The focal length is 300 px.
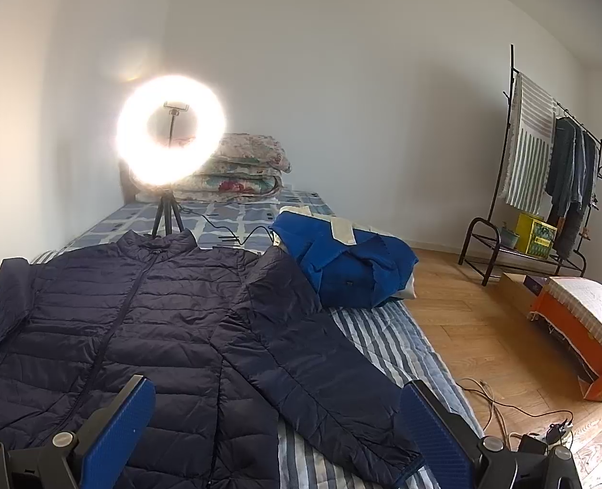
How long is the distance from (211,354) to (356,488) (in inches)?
10.34

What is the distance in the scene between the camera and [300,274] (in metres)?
0.534

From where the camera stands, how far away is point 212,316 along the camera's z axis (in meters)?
0.482

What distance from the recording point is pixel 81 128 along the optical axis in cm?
79.9

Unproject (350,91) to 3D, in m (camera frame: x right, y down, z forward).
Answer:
(0.340, -1.009, 1.737)

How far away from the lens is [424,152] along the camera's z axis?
1935mm

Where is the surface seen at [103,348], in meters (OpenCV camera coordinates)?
(-0.294, 0.146, 0.346)

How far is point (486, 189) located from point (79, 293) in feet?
8.587

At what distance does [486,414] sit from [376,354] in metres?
0.649

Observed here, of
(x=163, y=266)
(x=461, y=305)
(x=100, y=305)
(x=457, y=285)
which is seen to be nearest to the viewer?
(x=100, y=305)

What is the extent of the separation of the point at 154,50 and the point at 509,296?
2622 mm

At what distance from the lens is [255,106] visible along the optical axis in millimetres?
1694

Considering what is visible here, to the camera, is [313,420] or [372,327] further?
[372,327]

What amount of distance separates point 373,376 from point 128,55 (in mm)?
1570

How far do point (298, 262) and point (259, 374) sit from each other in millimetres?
247

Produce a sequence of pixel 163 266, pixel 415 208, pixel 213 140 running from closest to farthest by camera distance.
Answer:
pixel 163 266, pixel 213 140, pixel 415 208

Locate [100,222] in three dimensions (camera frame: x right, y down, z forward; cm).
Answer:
(-78.4, -11.7, 97.0)

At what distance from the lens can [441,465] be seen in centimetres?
6.5

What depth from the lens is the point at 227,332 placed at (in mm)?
422

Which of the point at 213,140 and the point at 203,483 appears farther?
the point at 213,140

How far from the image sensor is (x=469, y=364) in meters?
0.936

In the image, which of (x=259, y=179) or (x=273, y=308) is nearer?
(x=273, y=308)

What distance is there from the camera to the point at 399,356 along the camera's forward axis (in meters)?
0.463
